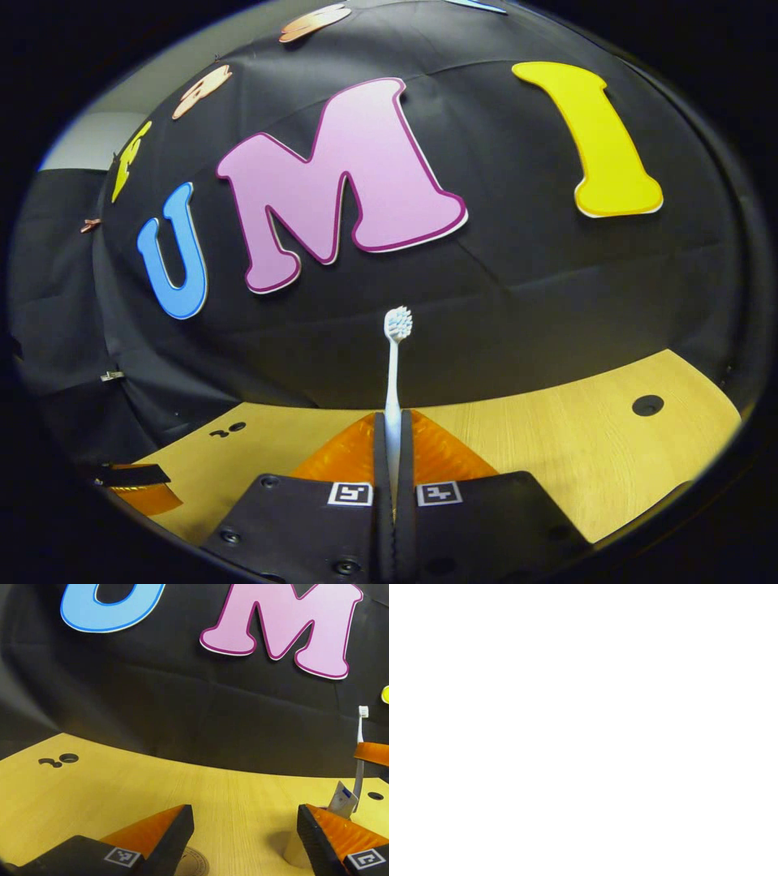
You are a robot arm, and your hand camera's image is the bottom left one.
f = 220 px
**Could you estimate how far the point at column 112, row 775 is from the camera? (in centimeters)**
43.8

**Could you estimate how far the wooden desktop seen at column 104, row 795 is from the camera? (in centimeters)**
36.3

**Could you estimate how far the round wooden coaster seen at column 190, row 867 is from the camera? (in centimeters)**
24.4

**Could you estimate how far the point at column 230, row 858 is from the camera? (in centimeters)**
26.1

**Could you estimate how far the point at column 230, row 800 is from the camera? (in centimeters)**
40.3

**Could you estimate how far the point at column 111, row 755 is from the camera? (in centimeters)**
52.9

